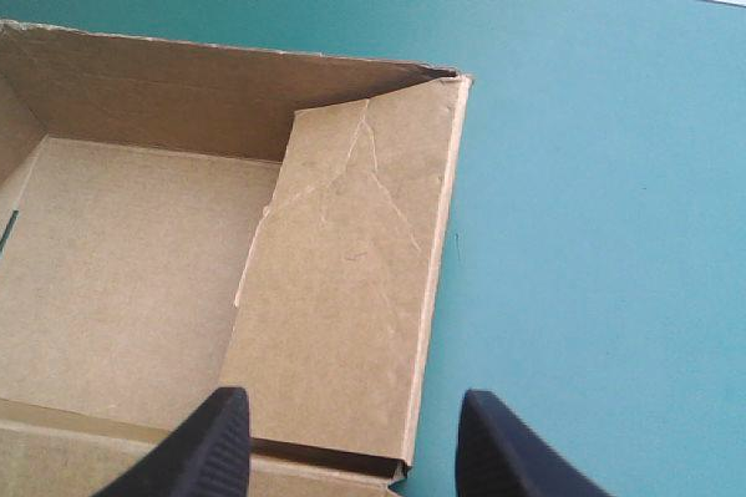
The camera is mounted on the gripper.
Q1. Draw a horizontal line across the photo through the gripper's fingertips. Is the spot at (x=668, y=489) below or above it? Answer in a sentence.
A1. The spot at (x=668, y=489) appears below the gripper's fingertips in the photo.

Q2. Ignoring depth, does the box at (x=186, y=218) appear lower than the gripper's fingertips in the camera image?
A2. No.

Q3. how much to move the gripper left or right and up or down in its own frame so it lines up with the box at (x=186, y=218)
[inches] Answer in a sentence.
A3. Shift 3.9 in left and 1.2 in down.

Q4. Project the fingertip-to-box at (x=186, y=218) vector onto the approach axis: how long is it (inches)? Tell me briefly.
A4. Around 10.1 in to go.

